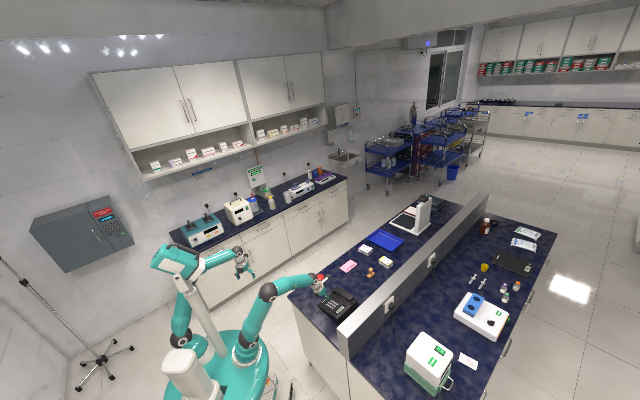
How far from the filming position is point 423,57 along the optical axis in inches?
188.96

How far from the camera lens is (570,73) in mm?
5544

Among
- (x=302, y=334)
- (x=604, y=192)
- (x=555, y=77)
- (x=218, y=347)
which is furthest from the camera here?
(x=555, y=77)

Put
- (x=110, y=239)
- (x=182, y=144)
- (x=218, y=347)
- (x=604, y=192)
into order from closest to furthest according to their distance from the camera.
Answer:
1. (x=218, y=347)
2. (x=110, y=239)
3. (x=182, y=144)
4. (x=604, y=192)

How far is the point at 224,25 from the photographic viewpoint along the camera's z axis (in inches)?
95.53

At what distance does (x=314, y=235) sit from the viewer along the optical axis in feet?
11.045

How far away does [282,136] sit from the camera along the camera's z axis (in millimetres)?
2894

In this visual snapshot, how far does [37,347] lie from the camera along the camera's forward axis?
2.101 meters

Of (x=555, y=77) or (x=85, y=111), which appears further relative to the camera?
(x=555, y=77)

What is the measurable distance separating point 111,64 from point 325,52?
2382 mm

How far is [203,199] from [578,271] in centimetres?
423.1

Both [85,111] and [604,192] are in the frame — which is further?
[604,192]

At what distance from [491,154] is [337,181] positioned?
4.496 metres

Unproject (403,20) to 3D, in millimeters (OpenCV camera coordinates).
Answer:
(838, -1802, 2433)

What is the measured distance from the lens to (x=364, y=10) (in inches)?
105.95

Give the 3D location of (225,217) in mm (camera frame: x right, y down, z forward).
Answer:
(-1093, 202, 2804)

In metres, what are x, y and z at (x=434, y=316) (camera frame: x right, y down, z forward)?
(0.698, 0.710, 1.477)

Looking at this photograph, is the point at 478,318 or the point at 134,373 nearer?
the point at 478,318

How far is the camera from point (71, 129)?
195.2 centimetres

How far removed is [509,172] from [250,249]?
16.670 feet

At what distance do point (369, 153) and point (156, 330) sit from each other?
159.39 inches

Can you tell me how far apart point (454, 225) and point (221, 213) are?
2.445 meters

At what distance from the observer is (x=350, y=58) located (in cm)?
360.4
